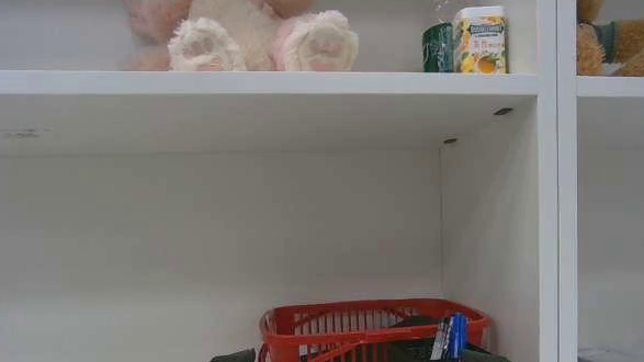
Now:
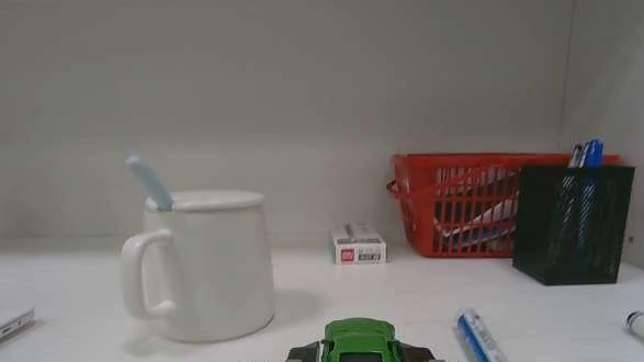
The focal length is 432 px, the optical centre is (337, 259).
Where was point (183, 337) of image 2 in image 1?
out of view
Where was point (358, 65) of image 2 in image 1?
[231, 218]
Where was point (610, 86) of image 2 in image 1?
[475, 243]
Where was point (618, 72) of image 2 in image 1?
[479, 232]
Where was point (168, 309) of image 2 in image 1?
out of view
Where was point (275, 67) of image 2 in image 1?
[142, 222]
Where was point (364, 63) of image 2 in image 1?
[238, 216]
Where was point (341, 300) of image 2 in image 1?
out of view
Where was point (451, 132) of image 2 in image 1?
[333, 281]
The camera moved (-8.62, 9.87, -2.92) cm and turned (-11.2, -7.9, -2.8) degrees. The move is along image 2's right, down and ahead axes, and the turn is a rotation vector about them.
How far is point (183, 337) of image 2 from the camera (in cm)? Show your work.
In image 1: out of view, so can't triangulate
Depth ≈ 29.1 cm
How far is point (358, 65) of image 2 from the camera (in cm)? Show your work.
In image 1: (231, 218)
Lens distortion: small
Corrected for the turn = (231, 218) rotated by (11.2, 7.9, 2.8) degrees = (294, 128)
Disparity in x = 294 − 358 = -64 px
Pixels from centre = 294 − 337 = -43 px
Depth = (focal length × move right − pixels from centre × move ahead) ÷ disparity = (432 × (-8.62) − (-43) × (-2.92)) ÷ (-64) = (-3723.84 − 125.56) ÷ (-64) = -3849.4 ÷ (-64) = 60.1 cm
